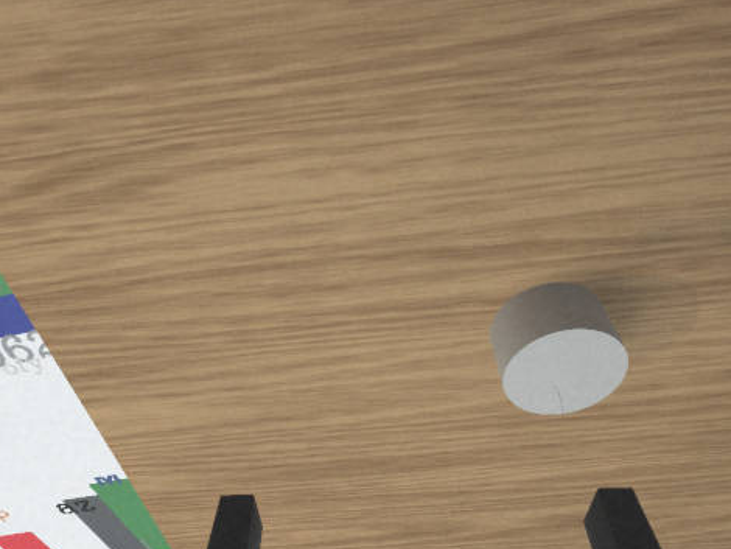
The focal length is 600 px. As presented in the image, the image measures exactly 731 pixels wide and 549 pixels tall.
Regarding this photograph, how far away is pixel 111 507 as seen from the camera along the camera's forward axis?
9.95 inches

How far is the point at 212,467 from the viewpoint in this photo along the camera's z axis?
0.772 feet

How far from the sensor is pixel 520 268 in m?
0.181

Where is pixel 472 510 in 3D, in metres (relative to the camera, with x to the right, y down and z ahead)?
(0.047, 0.106, 0.259)

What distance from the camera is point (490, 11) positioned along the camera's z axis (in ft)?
0.457

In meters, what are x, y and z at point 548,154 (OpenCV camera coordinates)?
(0.047, -0.031, 0.160)

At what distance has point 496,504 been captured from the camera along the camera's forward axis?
0.256 metres

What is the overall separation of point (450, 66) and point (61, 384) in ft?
0.546

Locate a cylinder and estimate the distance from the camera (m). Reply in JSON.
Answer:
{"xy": [557, 349], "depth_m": 0.171}

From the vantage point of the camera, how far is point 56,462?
0.763 feet

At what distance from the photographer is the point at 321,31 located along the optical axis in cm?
14.0

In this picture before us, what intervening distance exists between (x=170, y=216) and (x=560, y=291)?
0.380ft

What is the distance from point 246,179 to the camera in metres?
0.161
